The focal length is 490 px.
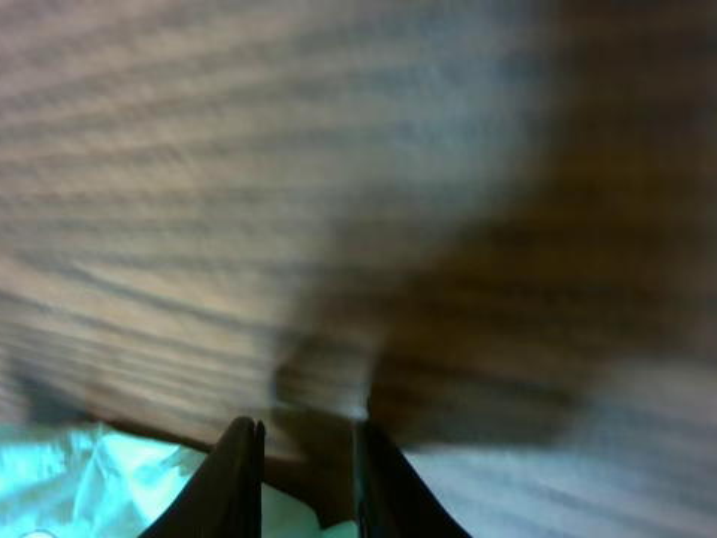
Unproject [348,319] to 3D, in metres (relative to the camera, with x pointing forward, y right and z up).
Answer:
(0.090, -0.002, -0.009)

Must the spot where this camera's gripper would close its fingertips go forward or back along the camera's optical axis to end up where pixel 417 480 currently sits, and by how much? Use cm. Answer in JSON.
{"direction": "back", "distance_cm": 2.5}

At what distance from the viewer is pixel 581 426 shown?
0.083m

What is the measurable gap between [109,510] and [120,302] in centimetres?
5.5

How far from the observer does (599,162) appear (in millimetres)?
66

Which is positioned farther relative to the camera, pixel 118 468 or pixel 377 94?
pixel 118 468

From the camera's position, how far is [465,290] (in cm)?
8.0

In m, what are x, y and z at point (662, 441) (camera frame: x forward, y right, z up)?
(0.080, 0.048, -0.027)

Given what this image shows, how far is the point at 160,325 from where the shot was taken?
0.351ft

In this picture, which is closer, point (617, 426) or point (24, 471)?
point (617, 426)

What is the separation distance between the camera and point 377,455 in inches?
3.03

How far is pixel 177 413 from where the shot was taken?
11.8cm

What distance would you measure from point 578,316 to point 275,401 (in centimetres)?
6.3

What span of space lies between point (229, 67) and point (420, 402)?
0.068 m

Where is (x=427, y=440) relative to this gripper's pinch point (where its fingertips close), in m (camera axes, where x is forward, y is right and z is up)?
(0.001, 0.021, 0.001)

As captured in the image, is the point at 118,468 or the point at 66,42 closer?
the point at 66,42

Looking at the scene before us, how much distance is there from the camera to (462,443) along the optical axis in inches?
3.66

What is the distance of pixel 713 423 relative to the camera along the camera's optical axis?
0.076m

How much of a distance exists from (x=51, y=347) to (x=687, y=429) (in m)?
0.142

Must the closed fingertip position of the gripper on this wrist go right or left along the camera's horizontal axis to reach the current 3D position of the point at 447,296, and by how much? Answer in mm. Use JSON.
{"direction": "right", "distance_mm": 22}

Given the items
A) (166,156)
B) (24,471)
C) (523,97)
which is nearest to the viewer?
(523,97)

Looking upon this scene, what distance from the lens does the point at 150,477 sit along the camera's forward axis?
120 millimetres

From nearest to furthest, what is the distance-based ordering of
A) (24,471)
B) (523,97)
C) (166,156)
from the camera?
(523,97) → (166,156) → (24,471)

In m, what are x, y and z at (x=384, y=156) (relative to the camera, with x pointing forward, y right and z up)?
(0.075, 0.004, 0.017)

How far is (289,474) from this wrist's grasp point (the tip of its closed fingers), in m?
0.025

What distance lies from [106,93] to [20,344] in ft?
0.280
